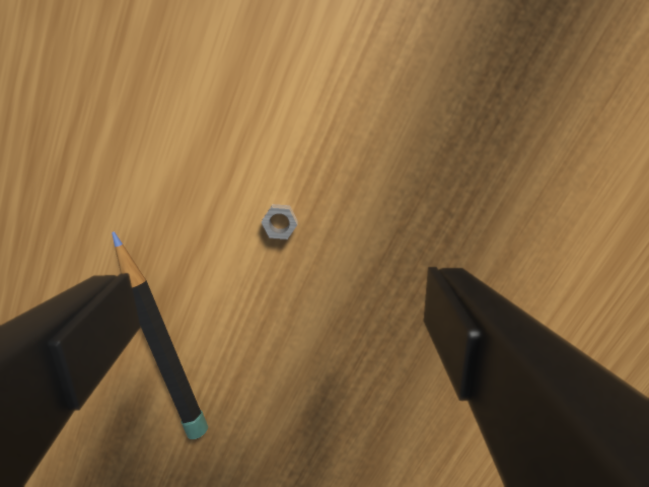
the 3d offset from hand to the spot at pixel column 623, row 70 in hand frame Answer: 0.128 metres right / 0.054 metres up / 0.081 metres forward
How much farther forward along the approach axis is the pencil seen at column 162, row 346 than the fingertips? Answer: around 0.062 metres
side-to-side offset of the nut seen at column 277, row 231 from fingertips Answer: 0.008 metres left
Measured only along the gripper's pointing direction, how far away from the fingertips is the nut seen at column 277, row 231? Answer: around 0.071 metres
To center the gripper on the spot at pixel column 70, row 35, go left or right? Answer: left
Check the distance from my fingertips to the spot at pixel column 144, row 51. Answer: around 0.113 metres
